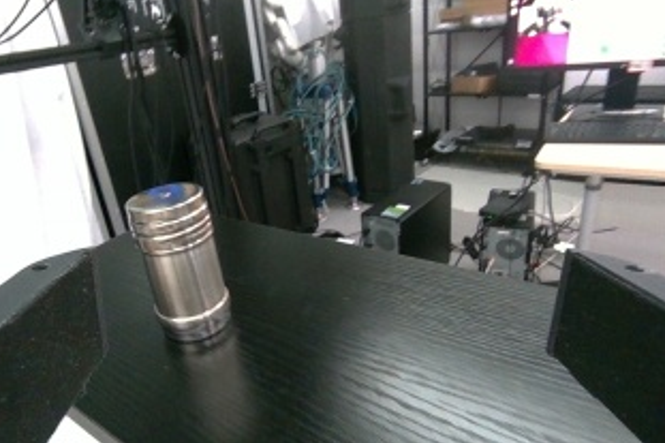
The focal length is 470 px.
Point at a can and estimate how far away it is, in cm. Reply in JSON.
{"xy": [178, 262], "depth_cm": 23.7}
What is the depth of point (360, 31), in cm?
222.7
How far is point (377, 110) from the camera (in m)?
2.341
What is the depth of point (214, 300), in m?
0.254
